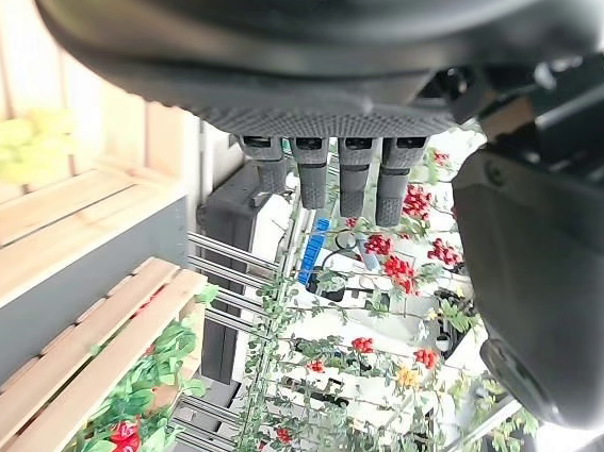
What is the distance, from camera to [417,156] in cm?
11.3

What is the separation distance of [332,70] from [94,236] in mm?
466

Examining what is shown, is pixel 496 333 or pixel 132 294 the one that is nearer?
pixel 496 333

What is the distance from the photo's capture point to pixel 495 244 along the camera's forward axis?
73 mm

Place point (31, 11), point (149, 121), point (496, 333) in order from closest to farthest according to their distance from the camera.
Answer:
1. point (496, 333)
2. point (31, 11)
3. point (149, 121)

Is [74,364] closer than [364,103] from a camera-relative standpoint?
No

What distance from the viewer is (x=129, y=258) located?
0.743m

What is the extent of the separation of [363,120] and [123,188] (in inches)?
21.44

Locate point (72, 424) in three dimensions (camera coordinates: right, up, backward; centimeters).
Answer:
(-34.1, -29.9, -50.3)

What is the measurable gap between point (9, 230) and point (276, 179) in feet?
1.378

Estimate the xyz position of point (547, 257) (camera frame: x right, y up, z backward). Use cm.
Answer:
(5.0, -0.6, -6.2)

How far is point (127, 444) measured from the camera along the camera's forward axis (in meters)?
0.661

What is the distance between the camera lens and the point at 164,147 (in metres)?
0.521

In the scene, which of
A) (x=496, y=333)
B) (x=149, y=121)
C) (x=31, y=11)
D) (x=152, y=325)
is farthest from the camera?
(x=152, y=325)

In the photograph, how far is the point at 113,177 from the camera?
547 mm

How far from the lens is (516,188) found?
0.063m

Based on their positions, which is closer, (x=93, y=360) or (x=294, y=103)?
(x=294, y=103)

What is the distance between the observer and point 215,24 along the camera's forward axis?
0.051 meters

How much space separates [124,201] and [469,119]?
20.97 inches

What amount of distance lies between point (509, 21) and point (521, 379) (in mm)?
86

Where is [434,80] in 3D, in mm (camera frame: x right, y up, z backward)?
(25, 27, -59)

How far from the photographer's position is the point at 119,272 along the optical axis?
0.728 meters
